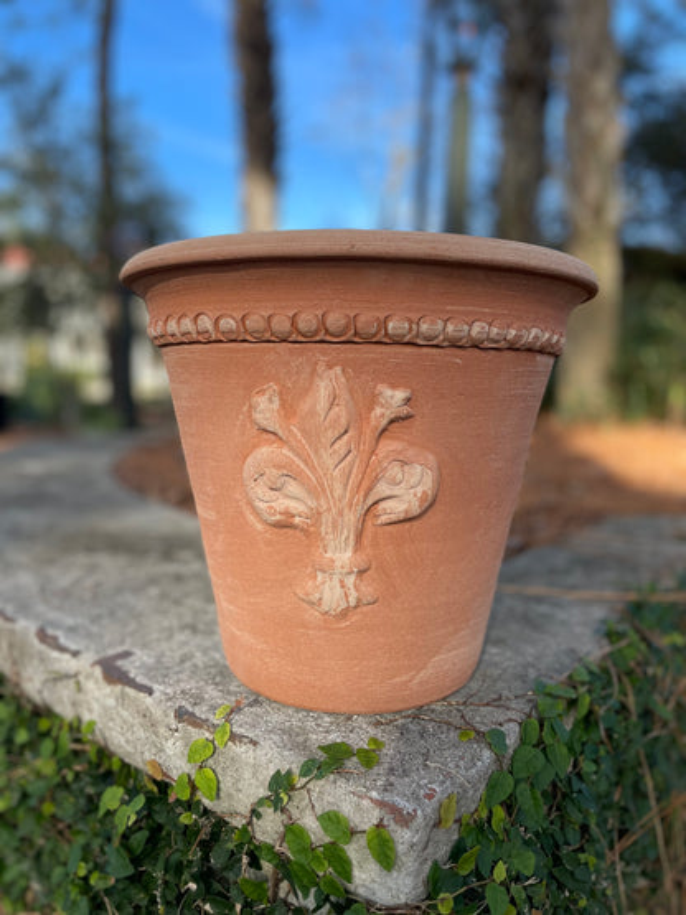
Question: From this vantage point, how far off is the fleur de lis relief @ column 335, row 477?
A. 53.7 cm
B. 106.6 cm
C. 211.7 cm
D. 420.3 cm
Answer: A

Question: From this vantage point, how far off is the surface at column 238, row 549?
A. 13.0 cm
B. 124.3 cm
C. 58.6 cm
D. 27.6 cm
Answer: C

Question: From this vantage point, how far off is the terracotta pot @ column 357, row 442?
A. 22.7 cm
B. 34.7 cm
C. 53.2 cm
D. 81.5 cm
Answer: C

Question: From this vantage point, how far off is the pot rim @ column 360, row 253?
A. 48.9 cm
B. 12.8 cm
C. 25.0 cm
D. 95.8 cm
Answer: A

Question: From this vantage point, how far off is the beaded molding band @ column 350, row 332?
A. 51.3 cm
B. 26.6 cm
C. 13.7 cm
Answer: A

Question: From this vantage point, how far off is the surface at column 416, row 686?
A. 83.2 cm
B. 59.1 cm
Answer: B

